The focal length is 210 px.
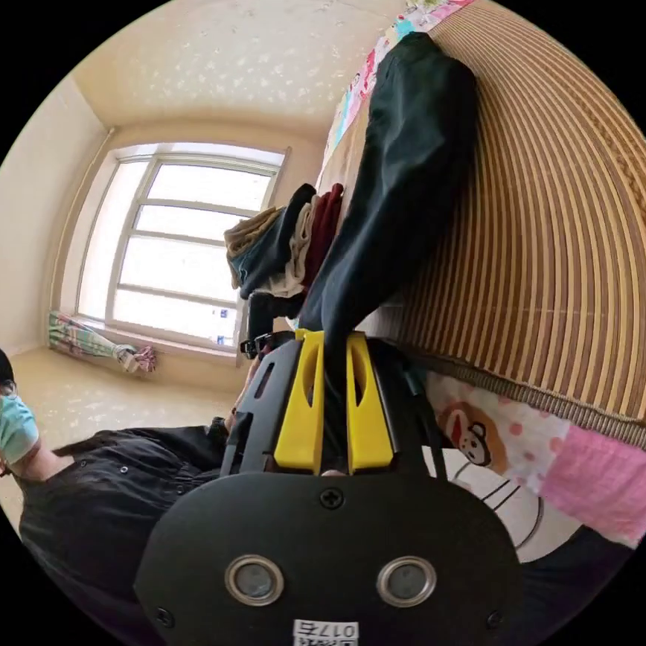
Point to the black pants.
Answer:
(398, 189)

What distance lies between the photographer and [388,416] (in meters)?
0.069

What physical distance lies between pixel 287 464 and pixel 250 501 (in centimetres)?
1.9

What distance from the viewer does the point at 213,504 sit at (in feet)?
0.122

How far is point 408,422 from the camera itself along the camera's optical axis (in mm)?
66

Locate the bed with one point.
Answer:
(607,478)

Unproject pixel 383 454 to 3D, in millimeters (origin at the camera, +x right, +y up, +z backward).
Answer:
(19, -42, -57)

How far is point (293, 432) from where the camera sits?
65 millimetres

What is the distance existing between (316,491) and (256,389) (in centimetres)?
5.0

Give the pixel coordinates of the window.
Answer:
(182, 249)

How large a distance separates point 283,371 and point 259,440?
0.109 ft

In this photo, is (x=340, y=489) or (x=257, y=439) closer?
(x=340, y=489)

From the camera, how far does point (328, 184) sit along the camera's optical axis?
2.207ft

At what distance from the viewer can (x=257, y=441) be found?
0.062 metres

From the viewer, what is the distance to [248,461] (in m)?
0.056

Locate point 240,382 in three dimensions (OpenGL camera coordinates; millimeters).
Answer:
(-700, -496, -1645)

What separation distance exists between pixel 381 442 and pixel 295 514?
0.119ft

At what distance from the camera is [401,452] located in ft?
0.185
